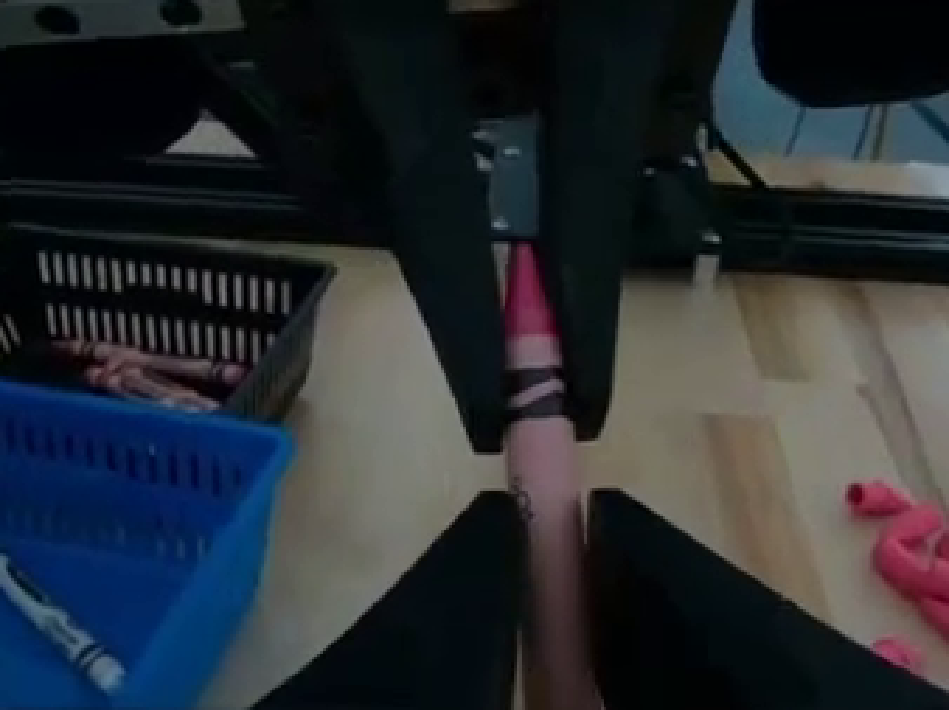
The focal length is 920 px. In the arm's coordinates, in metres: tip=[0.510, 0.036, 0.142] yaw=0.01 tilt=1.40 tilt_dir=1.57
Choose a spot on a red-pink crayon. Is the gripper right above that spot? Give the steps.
Red-pink crayon: pixel (562, 705)
Going straight down, the gripper lands at: (558, 522)
Error right in the image ≈ 0.000 m
Error up in the image ≈ -0.019 m
Image right, in the arm's axes = (cos(yaw), sin(yaw)) = (cos(0.01), sin(0.01)) = (1.000, 0.010)
Image up, in the arm's axes = (-sin(yaw), cos(yaw)) = (-0.010, 1.000)
Move = error right · image right + error up · image up = 0.000 · (1.000, 0.010) + (-0.019) · (-0.010, 1.000) = (0.000, -0.019) m
Target = tip + move = (0.510, 0.036) + (0.000, -0.019) = (0.510, 0.017) m
Distance to move = √(0.000² + (-0.019)²) = 0.019 m
Lined up (within 0.02 m)? 0.019 < 0.02, so yes
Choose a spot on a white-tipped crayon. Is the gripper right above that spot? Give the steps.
White-tipped crayon: pixel (51, 618)
Going straight down, the gripper lands at: (558, 522)
Error right in the image ≈ -0.129 m
Error up in the image ≈ 0.107 m (as if seen from straight overhead; perspective puts the point's pixel below the landing spot)
Image right, in the arm's axes = (cos(yaw), sin(yaw)) = (cos(0.01), sin(0.01)) = (1.000, 0.010)
Image up, in the arm's axes = (-sin(yaw), cos(yaw)) = (-0.010, 1.000)
Move = error right · image right + error up · image up = -0.129 · (1.000, 0.010) + 0.107 · (-0.010, 1.000) = (-0.130, 0.106) m
Target = tip + move = (0.510, 0.036) + (-0.130, 0.106) = (0.380, 0.142) m
Distance to move = √((-0.130)² + 0.106²) = 0.168 m
Lined up (within 0.02 m)? 0.168 ≥ 0.02, so no
